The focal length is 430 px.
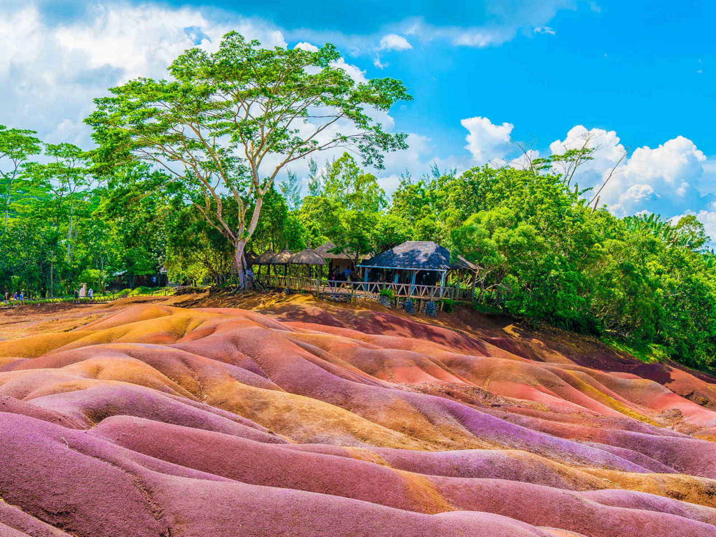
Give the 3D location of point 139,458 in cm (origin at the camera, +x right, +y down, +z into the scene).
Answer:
(-336, 292, 666)

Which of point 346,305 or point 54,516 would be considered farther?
point 346,305

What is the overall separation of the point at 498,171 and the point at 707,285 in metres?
23.5

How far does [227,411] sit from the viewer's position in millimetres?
11984

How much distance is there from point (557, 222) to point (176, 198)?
3234 centimetres

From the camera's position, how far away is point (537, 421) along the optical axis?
15398 mm

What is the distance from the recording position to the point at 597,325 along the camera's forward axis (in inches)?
1484

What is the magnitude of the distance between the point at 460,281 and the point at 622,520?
34748 millimetres

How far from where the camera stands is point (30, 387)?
10.3 metres

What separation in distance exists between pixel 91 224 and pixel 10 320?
24.1 metres

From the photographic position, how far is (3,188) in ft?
161

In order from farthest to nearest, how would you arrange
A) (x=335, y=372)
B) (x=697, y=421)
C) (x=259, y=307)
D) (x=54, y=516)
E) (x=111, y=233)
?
(x=111, y=233) → (x=259, y=307) → (x=697, y=421) → (x=335, y=372) → (x=54, y=516)

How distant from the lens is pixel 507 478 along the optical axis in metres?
10.1

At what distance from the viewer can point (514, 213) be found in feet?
122

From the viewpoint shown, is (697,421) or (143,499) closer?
(143,499)

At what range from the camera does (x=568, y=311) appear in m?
33.3

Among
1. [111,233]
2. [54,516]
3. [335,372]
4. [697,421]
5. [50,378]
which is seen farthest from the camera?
[111,233]

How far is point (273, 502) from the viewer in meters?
6.11

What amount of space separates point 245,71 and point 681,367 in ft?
134

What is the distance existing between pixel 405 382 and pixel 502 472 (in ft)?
28.0

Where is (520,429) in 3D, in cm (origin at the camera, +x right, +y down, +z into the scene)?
(526, 522, 1401)

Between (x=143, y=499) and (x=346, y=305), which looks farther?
(x=346, y=305)

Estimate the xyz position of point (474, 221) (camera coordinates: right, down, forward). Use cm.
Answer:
(1018, -415, 3797)
